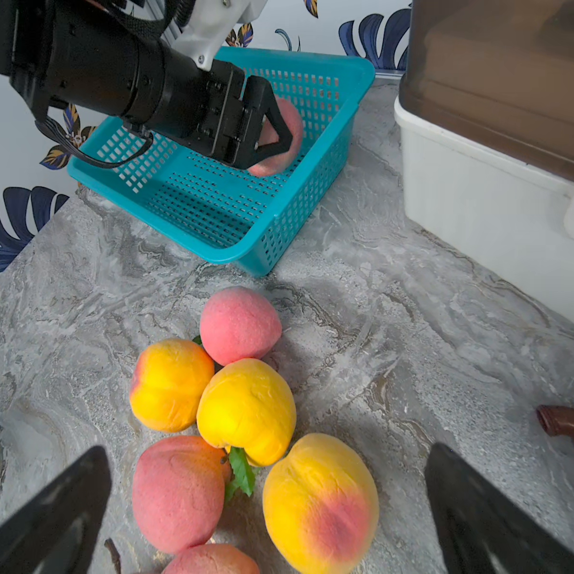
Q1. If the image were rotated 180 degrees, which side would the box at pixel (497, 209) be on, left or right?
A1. left

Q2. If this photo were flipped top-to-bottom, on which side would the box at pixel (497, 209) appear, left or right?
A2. right

